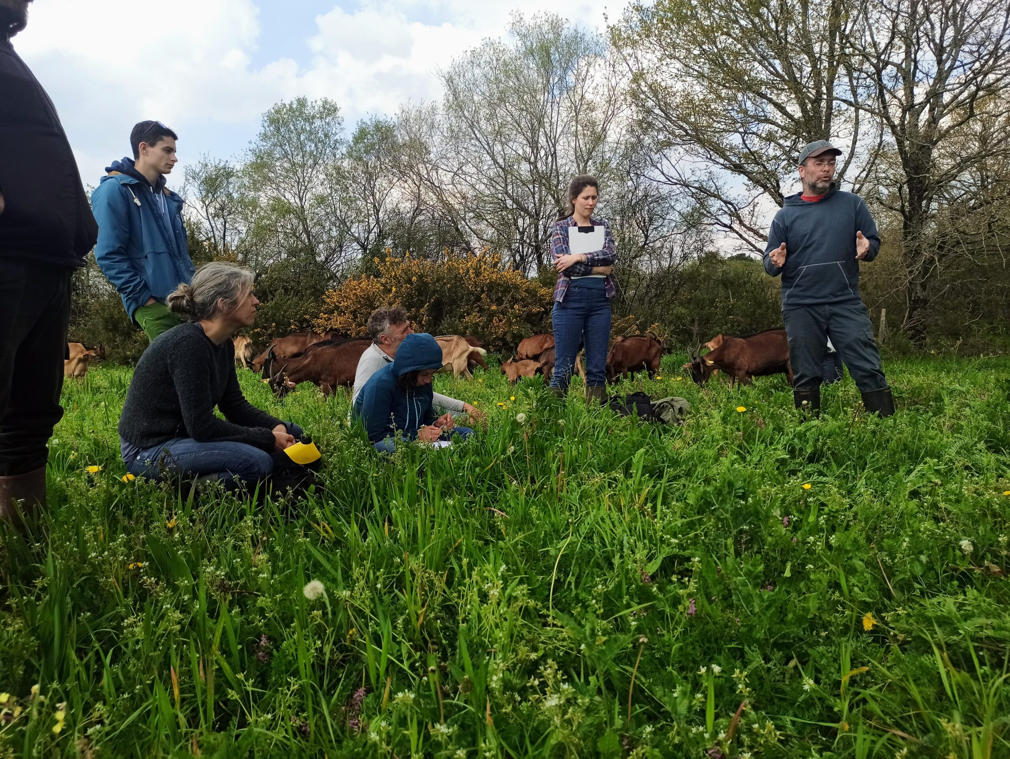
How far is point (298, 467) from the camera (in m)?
3.232
